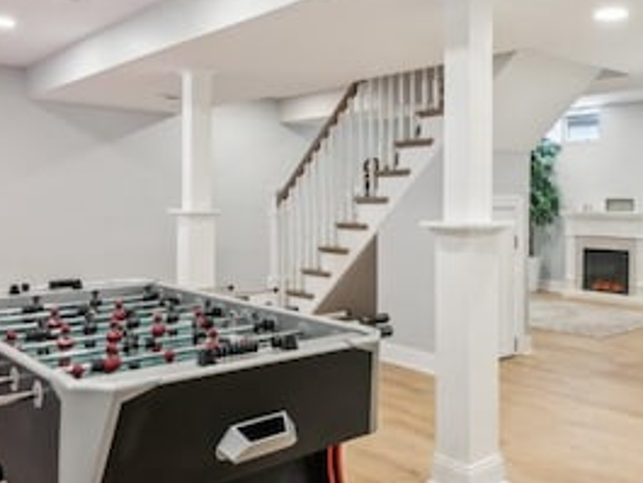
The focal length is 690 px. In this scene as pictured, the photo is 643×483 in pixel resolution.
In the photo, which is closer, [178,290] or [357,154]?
[178,290]

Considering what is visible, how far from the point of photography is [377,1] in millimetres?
3084

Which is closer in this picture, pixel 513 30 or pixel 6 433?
pixel 6 433

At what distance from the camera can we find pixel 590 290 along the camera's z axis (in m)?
8.08

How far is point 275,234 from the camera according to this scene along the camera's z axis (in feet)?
21.0

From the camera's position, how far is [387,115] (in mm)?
5378

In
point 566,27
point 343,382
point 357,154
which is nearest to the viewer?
point 343,382

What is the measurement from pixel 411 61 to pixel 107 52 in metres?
2.14

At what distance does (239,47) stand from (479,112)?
1832mm

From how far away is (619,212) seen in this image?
7.77 meters

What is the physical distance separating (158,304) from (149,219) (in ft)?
15.3

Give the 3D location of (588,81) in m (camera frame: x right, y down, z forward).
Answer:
(2.01, -1.20, 4.95)

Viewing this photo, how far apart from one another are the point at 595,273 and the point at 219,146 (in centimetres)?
471

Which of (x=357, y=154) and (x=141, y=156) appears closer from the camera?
(x=357, y=154)

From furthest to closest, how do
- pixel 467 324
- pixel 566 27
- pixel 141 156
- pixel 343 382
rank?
pixel 141 156
pixel 566 27
pixel 467 324
pixel 343 382

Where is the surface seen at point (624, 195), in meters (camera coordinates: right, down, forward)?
(3.71, -0.57, 8.03)

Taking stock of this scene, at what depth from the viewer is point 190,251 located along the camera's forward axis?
4.98 m

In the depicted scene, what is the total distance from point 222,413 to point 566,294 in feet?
24.5

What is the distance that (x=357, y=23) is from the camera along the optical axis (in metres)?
3.48

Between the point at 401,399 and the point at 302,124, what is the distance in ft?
16.1

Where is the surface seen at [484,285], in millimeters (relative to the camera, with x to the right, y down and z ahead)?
(715, 187, 2929)

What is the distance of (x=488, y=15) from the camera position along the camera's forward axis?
9.52ft

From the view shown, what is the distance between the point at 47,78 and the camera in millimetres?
6088
